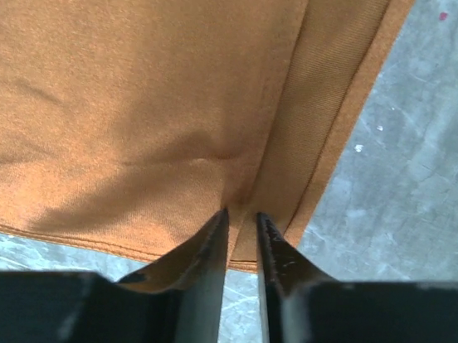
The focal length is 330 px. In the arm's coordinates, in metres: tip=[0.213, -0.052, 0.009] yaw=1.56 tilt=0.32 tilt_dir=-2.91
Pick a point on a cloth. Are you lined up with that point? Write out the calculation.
Cloth: at (155, 104)
Spot straight below the gripper: (243, 214)
Offset right in the picture: about -0.033 m
Offset up in the picture: about 0.053 m
Picture right, in the arm's axes = (cos(yaw), sin(yaw)) = (cos(1.56), sin(1.56)) = (0.011, 1.000)
Picture up, in the arm's axes = (-sin(yaw), cos(yaw)) = (-1.000, 0.011)
Move = offset right * picture right + offset up * picture up = -0.033 * (0.011, 1.000) + 0.053 * (-1.000, 0.011) = (-0.053, -0.032) m
Goal = tip + move = (0.213, -0.052) + (-0.053, -0.032) = (0.160, -0.084) m
Distance to move = sqrt((-0.053)^2 + (-0.032)^2) = 0.062 m
Lined up (within 0.02 m)? 0.062 >= 0.02, so no
